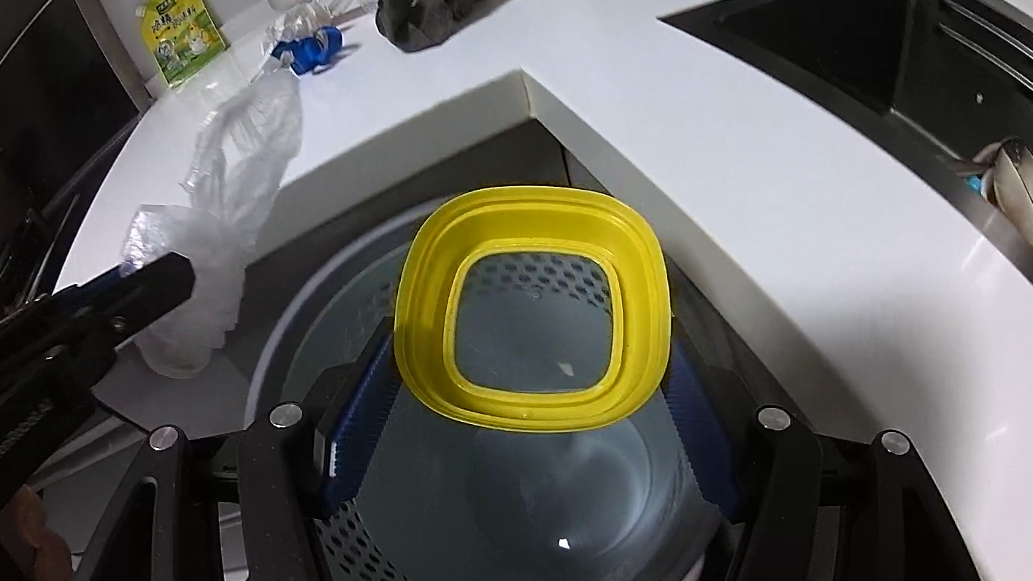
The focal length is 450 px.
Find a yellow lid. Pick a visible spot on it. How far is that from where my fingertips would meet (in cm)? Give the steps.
Where the fingertips would meet: pixel (533, 347), depth ≈ 12.9 cm
Yellow lid: pixel (500, 220), depth ≈ 13.7 cm
Forward = object depth - fingertip depth = 13.7 - 12.9 = 0.8 cm
Right of the fingertips ≈ -1.0 cm
Down from the fingertips ≈ -3.7 cm
Distance = √(forward² + right² + down²) = √(0.8² + (-1.0)² + (-3.7)²) = 3.9 cm
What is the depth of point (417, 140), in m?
0.251
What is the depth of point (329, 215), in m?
0.254
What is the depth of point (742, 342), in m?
0.160
